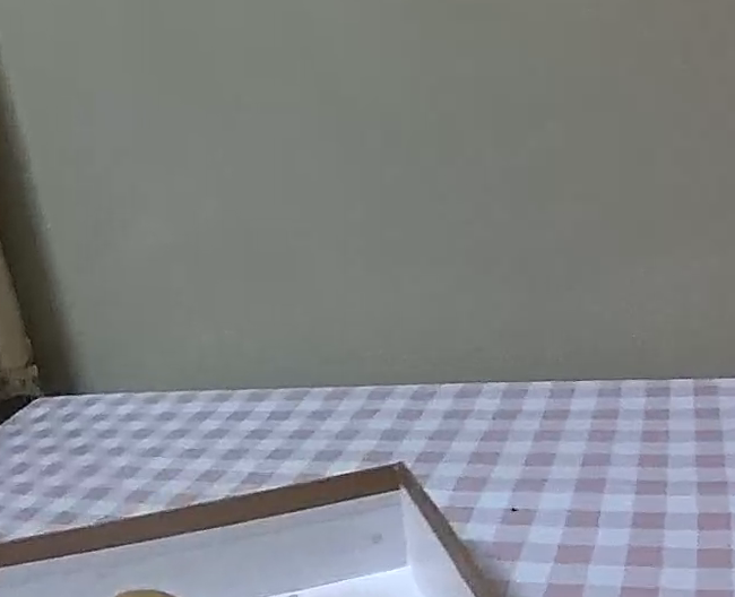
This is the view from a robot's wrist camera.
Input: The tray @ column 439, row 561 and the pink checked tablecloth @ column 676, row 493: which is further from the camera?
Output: the pink checked tablecloth
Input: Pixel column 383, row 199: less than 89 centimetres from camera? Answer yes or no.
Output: yes
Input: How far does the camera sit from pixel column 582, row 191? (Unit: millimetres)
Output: 523 millimetres
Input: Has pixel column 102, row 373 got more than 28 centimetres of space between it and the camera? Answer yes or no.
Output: yes
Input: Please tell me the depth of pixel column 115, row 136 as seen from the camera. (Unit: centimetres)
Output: 63.4 centimetres
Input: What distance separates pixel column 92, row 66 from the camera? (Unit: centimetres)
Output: 62.7 centimetres
